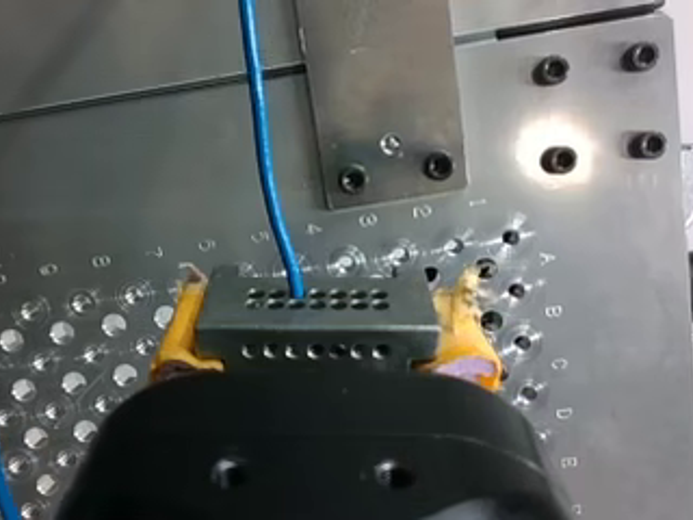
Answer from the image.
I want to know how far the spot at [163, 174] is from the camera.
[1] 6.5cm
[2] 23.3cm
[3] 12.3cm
[2]

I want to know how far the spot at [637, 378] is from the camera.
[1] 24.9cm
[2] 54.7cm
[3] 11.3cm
[1]

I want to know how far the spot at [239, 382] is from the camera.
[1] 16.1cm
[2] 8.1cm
[2]

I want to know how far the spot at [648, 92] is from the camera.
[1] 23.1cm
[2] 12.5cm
[1]

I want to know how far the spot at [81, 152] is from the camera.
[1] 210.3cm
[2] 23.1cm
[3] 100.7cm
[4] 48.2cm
[2]

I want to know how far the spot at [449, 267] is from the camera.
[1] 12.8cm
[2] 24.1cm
[2]

